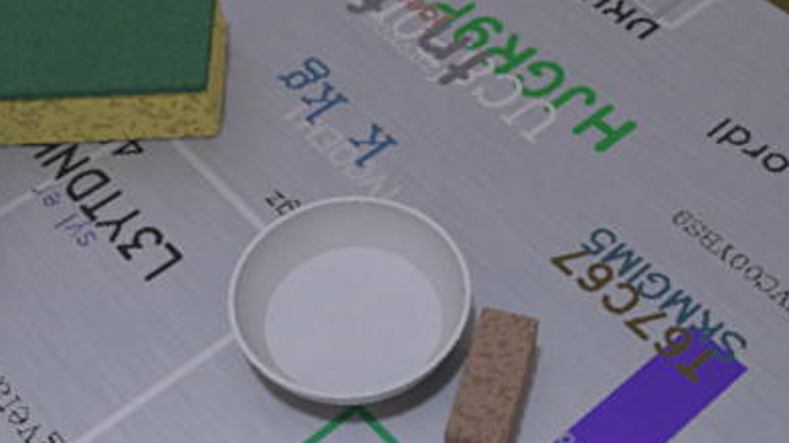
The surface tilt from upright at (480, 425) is 90 deg.
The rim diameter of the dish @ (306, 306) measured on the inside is 3.4 inches.
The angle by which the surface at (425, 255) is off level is 61 deg.
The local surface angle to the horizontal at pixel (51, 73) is 0 deg.
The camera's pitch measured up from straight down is 38 deg.
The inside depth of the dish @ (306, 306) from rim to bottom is 0.8 inches.
